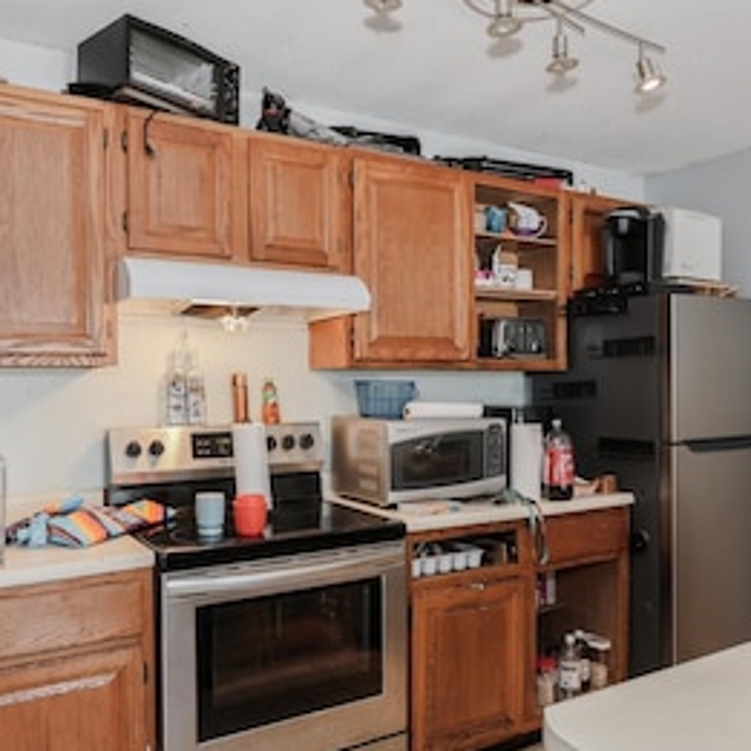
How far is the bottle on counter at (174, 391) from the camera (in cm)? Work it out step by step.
Opposite edges: (175, 348), (178, 426)
Actual size: about 25.5 cm
Apparent size = sqrt((178 - 175)^2 + (426 - 348)^2) = 78 px
Focal length: about 760 px
Depth = focal length * actual size / apparent size = 760 * 25.5 / 78 = 248.5 cm
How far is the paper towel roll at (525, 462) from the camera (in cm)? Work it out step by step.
Opposite edges: (528, 422), (525, 499)
Actual size: about 28.2 cm
Apparent size = sqrt((528 - 525)^2 + (499 - 422)^2) = 77 px
Depth = focal length * actual size / apparent size = 760 * 28.2 / 77 = 278.3 cm
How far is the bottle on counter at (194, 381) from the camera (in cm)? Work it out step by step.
Opposite edges: (190, 338), (195, 426)
Actual size: about 29.4 cm
Apparent size = sqrt((195 - 190)^2 + (426 - 338)^2) = 88 px
Depth = focal length * actual size / apparent size = 760 * 29.4 / 88 = 253.9 cm
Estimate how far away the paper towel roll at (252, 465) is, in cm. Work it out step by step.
Opposite edges: (233, 424), (269, 508)
Actual size: about 27.6 cm
Apparent size = sqrt((269 - 233)^2 + (508 - 424)^2) = 91 px
Depth = focal length * actual size / apparent size = 760 * 27.6 / 91 = 230.5 cm
